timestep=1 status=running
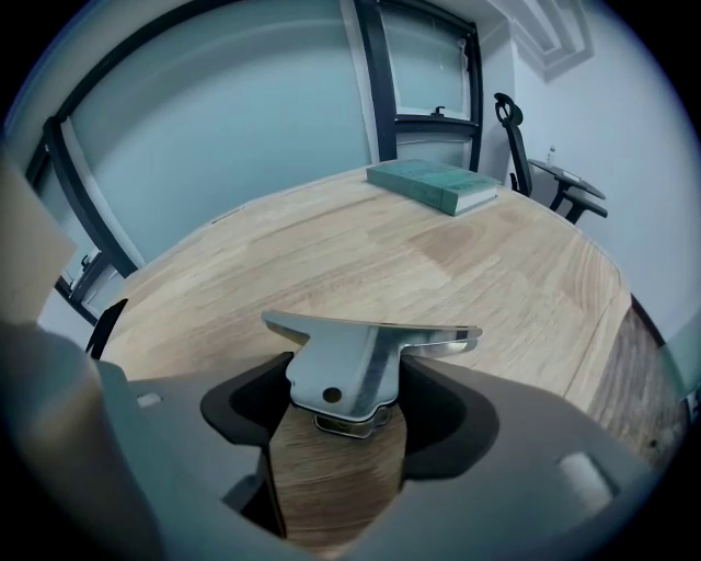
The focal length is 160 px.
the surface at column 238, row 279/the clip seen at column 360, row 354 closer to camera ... clip seen at column 360, row 354
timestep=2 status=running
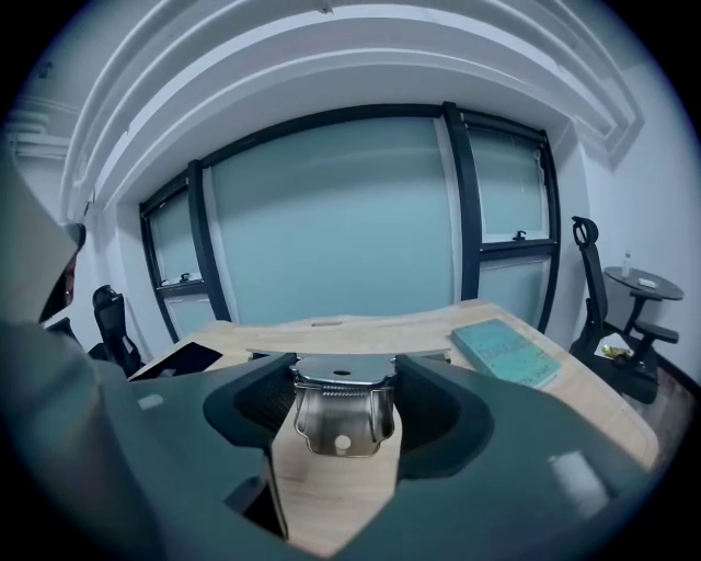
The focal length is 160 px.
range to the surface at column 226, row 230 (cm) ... 91.3
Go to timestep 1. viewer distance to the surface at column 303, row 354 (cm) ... 7.8
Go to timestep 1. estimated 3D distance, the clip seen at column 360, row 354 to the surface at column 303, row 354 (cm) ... 2.9
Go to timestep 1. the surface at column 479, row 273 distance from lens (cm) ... 14.0
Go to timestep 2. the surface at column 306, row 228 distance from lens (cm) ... 88.4
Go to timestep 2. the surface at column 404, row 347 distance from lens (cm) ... 42.8
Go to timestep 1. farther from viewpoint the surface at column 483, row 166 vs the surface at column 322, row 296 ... surface at column 483, row 166
